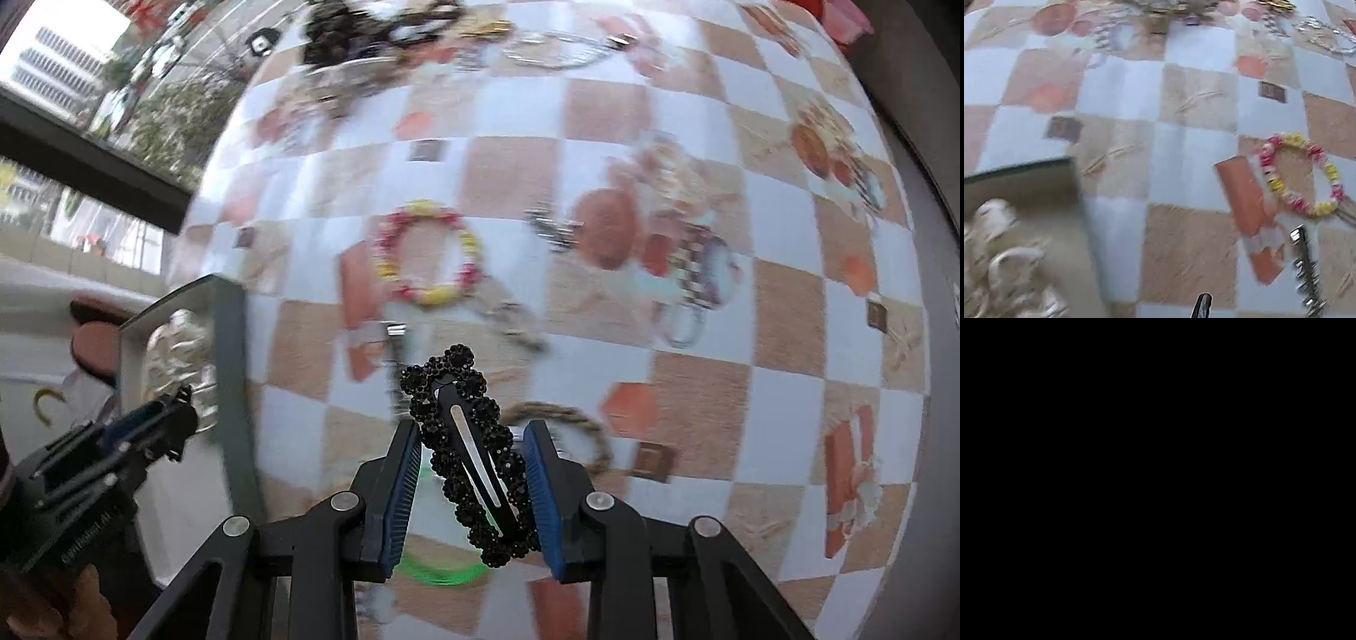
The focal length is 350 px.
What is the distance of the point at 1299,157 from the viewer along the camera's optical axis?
26.6 centimetres

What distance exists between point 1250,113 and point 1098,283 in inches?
7.07

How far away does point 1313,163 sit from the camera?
0.873ft

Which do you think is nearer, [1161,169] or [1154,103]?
[1161,169]

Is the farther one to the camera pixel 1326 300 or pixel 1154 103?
pixel 1154 103

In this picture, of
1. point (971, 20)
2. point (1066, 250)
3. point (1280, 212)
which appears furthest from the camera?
point (971, 20)

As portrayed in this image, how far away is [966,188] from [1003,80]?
11.6 cm

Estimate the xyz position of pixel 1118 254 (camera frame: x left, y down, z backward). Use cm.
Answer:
(2.6, 6.0, -21.3)

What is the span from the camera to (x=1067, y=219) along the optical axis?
0.211 meters

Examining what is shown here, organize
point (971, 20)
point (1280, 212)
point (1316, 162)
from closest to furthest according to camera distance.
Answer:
point (1280, 212) < point (1316, 162) < point (971, 20)

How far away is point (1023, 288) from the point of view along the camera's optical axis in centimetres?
16.3

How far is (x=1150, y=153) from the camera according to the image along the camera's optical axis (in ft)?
0.825

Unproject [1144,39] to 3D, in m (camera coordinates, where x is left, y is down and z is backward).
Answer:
(0.014, -0.113, -0.311)

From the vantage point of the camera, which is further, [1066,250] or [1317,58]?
[1317,58]

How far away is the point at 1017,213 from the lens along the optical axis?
209mm

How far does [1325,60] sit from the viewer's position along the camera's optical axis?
33.6 centimetres

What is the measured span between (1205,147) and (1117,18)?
16.5 cm

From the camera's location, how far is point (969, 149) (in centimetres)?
23.5

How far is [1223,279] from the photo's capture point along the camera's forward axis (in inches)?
8.35

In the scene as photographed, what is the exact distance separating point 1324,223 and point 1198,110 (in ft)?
0.434

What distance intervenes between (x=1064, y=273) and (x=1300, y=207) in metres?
0.172

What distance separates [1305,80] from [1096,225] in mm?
238

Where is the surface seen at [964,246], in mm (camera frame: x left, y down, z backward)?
(99, 38, -151)
